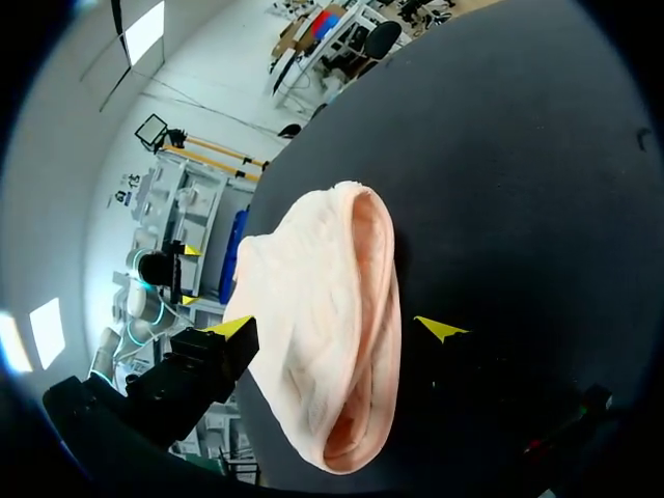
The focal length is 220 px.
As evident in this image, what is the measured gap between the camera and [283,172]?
477mm

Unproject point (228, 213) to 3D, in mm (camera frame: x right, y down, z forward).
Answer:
(-1051, -331, 1918)

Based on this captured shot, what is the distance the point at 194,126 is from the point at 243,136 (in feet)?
1.893

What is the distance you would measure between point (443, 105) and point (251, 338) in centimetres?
19.8

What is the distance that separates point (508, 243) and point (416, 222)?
61mm

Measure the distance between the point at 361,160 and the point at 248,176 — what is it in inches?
70.82

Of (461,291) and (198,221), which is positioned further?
(198,221)

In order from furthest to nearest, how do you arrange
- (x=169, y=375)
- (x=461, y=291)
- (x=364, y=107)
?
1. (x=364, y=107)
2. (x=461, y=291)
3. (x=169, y=375)

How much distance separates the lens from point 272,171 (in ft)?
1.985

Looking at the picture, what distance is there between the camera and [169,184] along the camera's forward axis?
141.9 centimetres

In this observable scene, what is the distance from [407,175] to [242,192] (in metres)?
2.120

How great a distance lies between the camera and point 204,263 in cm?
181.8

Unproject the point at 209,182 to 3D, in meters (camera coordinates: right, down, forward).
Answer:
(-1.138, -0.579, 1.641)

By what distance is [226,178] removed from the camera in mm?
1657

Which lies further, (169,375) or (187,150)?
(187,150)

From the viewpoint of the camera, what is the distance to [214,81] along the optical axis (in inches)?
63.60

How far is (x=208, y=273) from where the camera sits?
1834 millimetres

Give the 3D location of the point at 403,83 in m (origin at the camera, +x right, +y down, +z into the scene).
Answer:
(0.070, -0.173, 0.176)

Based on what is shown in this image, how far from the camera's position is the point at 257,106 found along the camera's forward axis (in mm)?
1926

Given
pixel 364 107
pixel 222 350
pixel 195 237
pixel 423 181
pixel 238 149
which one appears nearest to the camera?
pixel 222 350

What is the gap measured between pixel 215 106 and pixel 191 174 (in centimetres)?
87.7

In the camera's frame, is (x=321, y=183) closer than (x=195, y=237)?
Yes

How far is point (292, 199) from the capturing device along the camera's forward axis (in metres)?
0.362
